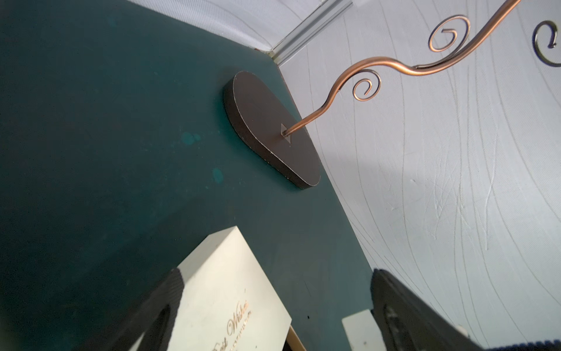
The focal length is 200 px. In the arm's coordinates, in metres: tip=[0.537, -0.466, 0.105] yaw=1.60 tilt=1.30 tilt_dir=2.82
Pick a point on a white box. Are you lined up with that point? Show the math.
White box: at (232, 315)
Going straight down, the gripper lands at: (222, 292)
Error right in the image ≈ 0.010 m
Error up in the image ≈ -0.010 m
Image right, in the arm's axes = (cos(yaw), sin(yaw)) = (cos(1.60), sin(1.60)) = (-0.029, 1.000)
Image up, in the arm's axes = (-sin(yaw), cos(yaw)) = (-1.000, -0.029)
Move = error right × image right + error up × image up = 0.010 × (-0.029, 1.000) + (-0.010) × (-1.000, -0.029) = (0.010, 0.010) m
Target = tip + move = (0.537, -0.466) + (0.010, 0.010) = (0.547, -0.456) m
Length of the move = √(0.010² + 0.010²) = 0.014 m
Lined up (within 0.02 m)? 0.014 < 0.02, so yes
